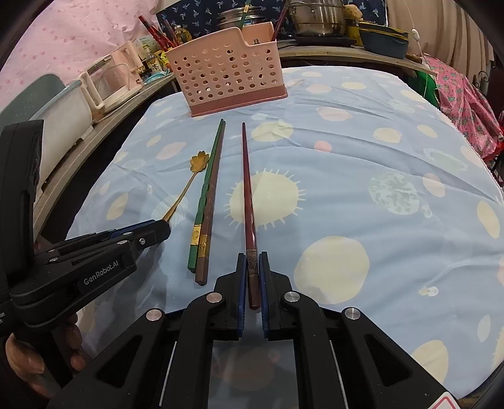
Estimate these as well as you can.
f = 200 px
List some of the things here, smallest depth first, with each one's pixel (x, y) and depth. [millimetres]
1. brown chopstick: [253, 276], 120 mm
2. brown chopstick: [202, 269], 136 mm
3. green chopstick: [193, 255], 144 mm
4. pink plastic basket: [227, 69], 254 mm

